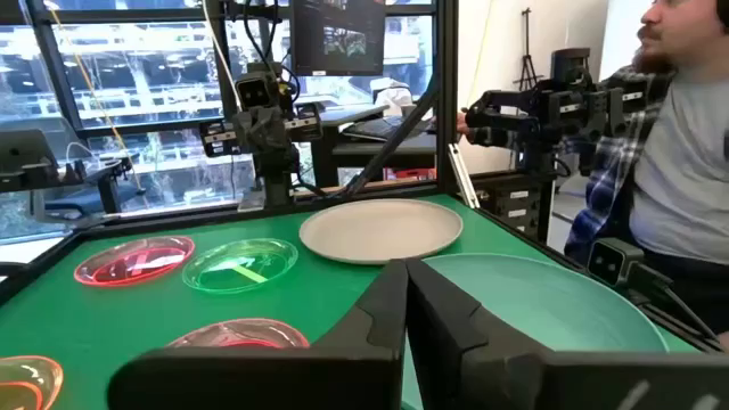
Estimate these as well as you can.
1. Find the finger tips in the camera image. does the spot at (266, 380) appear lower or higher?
lower
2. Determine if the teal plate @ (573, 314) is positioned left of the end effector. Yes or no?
no
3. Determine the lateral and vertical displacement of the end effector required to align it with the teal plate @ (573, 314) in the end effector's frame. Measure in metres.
right by 0.197 metres, then down by 0.171 metres
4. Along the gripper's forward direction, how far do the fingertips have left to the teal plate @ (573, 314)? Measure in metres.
around 0.216 metres
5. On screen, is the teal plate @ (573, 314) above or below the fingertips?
below
